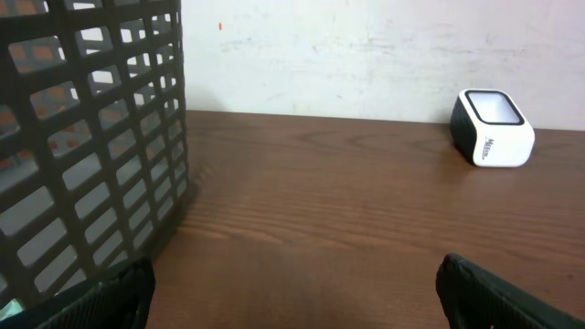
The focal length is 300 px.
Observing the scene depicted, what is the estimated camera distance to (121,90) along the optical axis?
0.201 meters

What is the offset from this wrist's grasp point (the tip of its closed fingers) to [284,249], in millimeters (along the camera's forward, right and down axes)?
(219, -10, 56)

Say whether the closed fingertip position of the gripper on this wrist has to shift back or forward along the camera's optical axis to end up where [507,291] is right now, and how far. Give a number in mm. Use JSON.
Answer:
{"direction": "back", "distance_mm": 28}

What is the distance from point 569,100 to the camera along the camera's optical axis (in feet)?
1.847

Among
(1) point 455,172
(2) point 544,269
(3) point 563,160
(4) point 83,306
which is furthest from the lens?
(3) point 563,160

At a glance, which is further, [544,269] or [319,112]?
[319,112]

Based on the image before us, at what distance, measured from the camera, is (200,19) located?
1.795 feet

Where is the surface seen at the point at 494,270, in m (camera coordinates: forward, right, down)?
(0.296, 0.200, 0.105)

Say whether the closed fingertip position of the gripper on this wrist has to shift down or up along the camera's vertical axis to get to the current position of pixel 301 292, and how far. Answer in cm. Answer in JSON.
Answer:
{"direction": "down", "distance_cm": 8.3}

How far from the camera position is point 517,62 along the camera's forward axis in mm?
535

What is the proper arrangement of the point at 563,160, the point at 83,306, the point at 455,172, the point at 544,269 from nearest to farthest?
the point at 83,306 → the point at 544,269 → the point at 455,172 → the point at 563,160

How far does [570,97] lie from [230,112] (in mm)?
665

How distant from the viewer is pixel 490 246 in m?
0.321

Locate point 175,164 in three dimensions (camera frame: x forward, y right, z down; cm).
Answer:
(31.3, -12.7, 0.0)

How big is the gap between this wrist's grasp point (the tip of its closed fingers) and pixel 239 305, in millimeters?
193

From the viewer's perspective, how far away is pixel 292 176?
431 millimetres

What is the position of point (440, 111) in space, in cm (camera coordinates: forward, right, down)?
(59.4, 29.2, -10.9)

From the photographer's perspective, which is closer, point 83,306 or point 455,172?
point 83,306

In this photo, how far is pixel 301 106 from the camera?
2.019ft

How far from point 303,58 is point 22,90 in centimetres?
48.4

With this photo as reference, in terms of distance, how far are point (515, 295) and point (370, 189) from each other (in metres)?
0.346

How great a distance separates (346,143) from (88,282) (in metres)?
0.474

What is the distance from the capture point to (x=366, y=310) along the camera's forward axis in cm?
25.8

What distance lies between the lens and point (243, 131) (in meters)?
0.557

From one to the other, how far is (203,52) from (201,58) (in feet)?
0.038

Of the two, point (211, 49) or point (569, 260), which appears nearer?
point (569, 260)

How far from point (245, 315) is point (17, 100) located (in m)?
0.214
